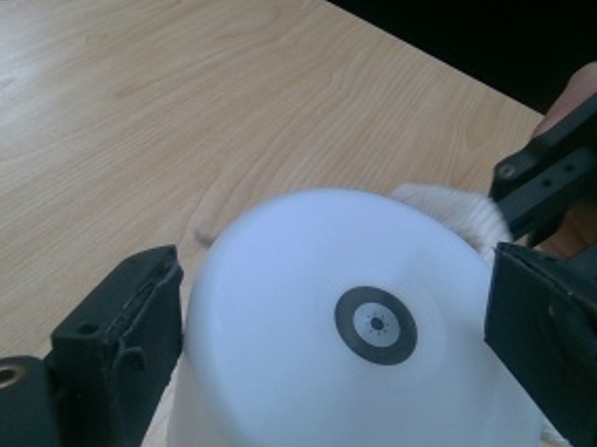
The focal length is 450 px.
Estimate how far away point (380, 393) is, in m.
0.09
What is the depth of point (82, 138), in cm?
27.0
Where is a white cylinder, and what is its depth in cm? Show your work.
Pixel: (351, 400)
Edge pixels: (186, 344), (485, 344)
Apparent span = 485 − 186 = 299 px
Physical span ≈ 6.5 cm
Distance from the camera = focal length × physical span ÷ apparent span = 450 × 6.5 ÷ 299 = 9.8 cm
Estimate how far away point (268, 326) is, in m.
0.10
